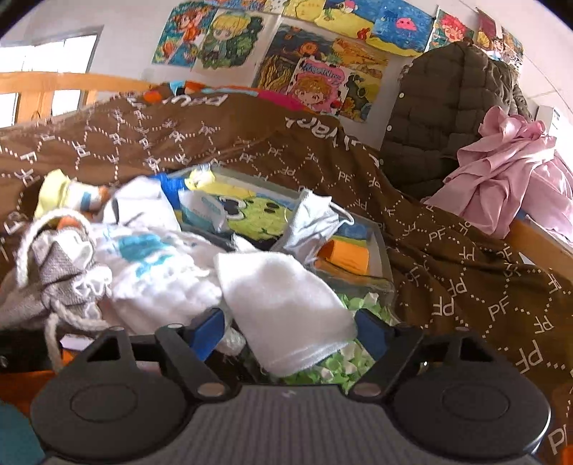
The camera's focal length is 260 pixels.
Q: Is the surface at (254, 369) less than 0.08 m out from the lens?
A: No
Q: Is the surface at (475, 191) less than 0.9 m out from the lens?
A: Yes
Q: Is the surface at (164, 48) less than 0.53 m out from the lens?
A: No
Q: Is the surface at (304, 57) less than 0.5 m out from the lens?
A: No
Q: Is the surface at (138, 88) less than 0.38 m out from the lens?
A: No
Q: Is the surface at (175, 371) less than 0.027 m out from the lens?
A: No
